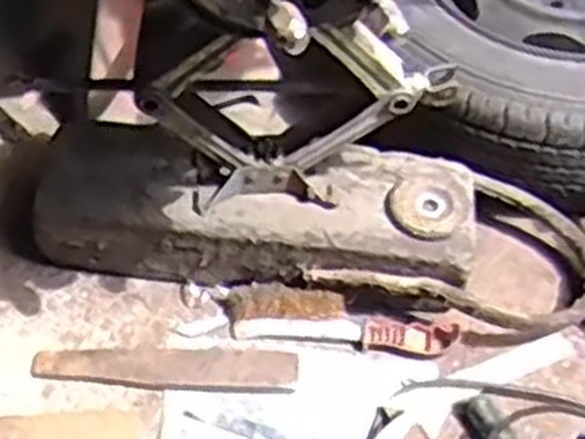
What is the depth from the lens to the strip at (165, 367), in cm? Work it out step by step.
Edges: (32, 364), (299, 371)
Real size across the view ≈ 25.6 cm
Apparent size = sqrt((299 - 32)^2 + (371 - 364)^2) = 267 px
Focal length ≈ 980 px
Depth = focal length * real size / apparent size = 980 * 25.6 / 267 = 94.0 cm
